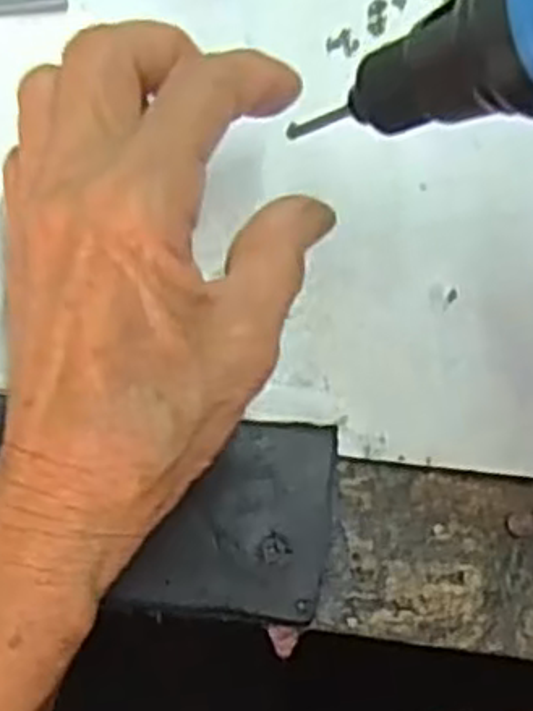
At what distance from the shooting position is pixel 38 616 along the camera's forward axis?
0.713ft

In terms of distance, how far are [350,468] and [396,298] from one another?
5.2 centimetres

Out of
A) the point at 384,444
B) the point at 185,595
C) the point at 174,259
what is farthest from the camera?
the point at 384,444

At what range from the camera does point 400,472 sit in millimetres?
304

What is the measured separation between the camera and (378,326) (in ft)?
1.01

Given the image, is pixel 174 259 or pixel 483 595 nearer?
pixel 174 259

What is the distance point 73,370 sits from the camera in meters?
0.22

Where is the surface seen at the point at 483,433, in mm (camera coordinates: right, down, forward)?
(64, 24, 305)

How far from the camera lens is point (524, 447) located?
30.7 cm

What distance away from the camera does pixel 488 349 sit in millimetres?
310

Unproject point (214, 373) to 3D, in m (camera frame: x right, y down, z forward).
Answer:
(-0.012, 0.004, 0.231)

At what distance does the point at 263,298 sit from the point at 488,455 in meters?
0.10

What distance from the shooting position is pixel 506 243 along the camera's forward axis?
319mm

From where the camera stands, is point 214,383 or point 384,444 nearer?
point 214,383

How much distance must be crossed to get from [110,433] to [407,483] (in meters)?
0.12

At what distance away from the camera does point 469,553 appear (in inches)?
12.03

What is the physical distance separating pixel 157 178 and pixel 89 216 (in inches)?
0.66

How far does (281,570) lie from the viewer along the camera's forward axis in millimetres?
279

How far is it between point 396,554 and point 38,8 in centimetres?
19.2

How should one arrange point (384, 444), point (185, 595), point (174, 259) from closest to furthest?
point (174, 259) → point (185, 595) → point (384, 444)

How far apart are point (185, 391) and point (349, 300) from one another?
97 millimetres

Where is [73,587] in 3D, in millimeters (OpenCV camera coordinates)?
(-43, 52, 219)

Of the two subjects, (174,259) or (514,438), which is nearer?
(174,259)
